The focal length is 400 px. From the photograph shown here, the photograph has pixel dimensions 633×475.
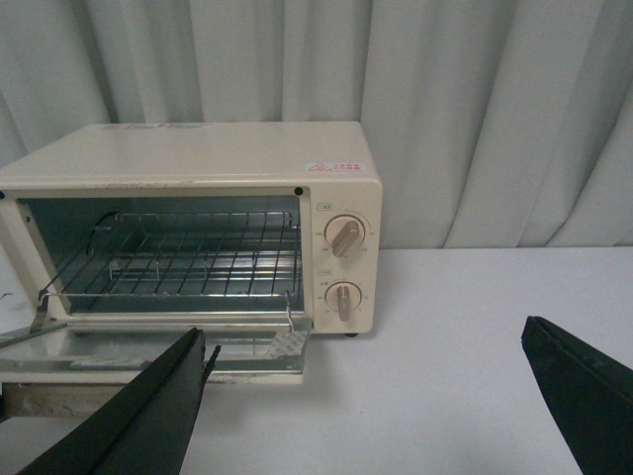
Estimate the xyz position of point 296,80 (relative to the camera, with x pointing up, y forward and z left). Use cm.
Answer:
(19.6, 47.7, 2.5)

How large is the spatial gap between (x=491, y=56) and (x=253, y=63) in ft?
0.933

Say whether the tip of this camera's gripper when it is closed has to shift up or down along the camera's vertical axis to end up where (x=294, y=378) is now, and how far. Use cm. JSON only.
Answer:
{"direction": "down", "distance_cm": 7.4}

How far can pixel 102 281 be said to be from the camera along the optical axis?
47.5 centimetres

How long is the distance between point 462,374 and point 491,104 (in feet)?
1.048

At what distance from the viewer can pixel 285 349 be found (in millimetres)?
321

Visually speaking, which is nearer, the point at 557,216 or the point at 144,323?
the point at 144,323

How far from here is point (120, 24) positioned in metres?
0.458

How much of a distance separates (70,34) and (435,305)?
0.550 metres

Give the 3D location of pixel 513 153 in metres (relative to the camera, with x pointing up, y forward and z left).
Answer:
(0.115, 0.508, -0.256)

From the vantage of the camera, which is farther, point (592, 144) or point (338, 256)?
point (592, 144)

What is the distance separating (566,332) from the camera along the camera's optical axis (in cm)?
8.8

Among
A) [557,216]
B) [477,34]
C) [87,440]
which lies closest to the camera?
[87,440]

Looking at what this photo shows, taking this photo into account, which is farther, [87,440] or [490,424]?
[490,424]

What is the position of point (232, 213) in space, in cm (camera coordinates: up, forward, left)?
(4.1, 55.1, 11.7)

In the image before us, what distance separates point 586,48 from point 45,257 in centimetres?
61.0

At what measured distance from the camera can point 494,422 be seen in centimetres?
36.9

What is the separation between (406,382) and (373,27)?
1.280ft

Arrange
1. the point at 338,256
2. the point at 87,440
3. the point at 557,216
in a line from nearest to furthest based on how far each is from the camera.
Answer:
the point at 87,440, the point at 338,256, the point at 557,216

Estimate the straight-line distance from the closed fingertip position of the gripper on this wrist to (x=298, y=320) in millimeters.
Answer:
324

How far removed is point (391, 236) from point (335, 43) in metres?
0.290

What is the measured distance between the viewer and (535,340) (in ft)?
0.312

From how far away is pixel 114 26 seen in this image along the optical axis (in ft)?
1.514

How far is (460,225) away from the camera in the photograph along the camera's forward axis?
1.948 ft

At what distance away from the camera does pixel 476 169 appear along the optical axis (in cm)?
52.8

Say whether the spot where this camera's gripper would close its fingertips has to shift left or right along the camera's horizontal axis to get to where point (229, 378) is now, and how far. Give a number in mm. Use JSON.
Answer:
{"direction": "left", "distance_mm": 70}

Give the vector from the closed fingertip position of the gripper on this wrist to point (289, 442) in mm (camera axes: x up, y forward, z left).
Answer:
(-158, 252, 33)
